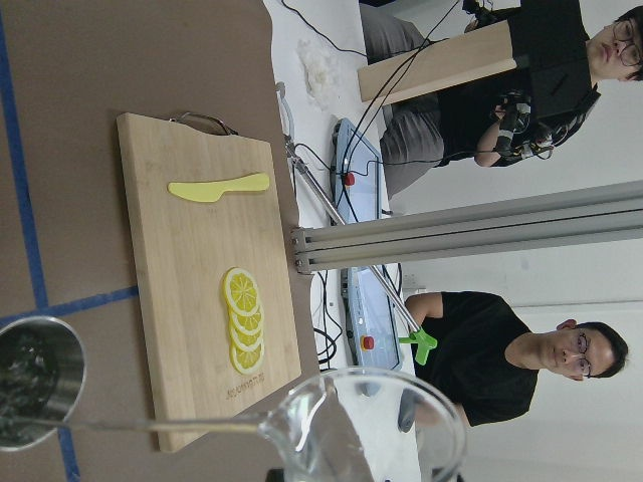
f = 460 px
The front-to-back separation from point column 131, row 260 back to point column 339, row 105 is 70.5 cm.
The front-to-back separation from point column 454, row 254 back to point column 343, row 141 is 50.2 cm.
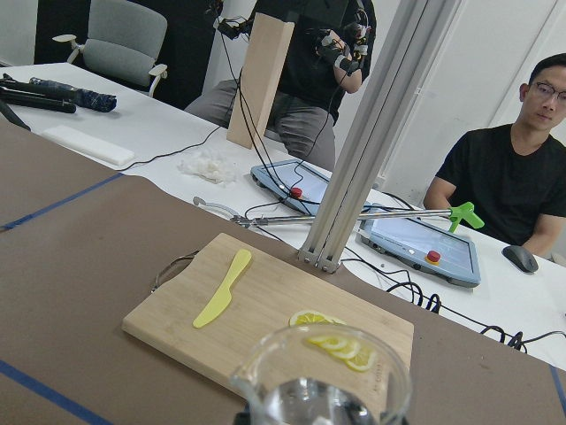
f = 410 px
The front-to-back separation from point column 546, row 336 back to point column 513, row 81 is 126.5 cm.
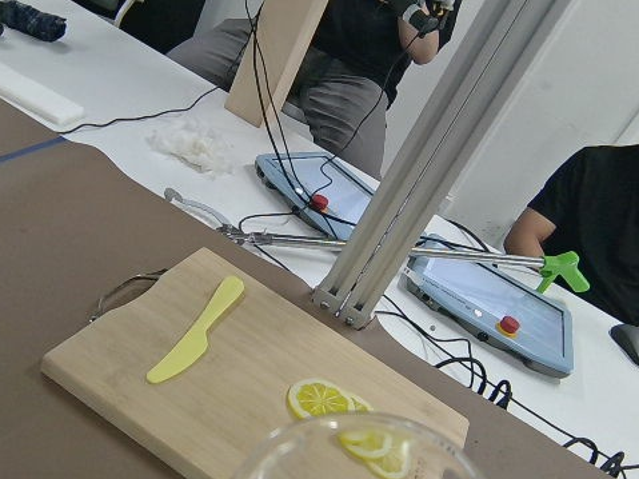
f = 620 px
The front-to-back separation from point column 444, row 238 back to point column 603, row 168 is 34.4 cm.
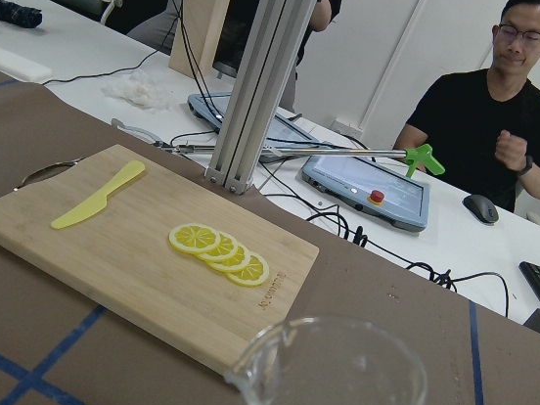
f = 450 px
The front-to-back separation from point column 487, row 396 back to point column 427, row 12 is 168.6 cm.
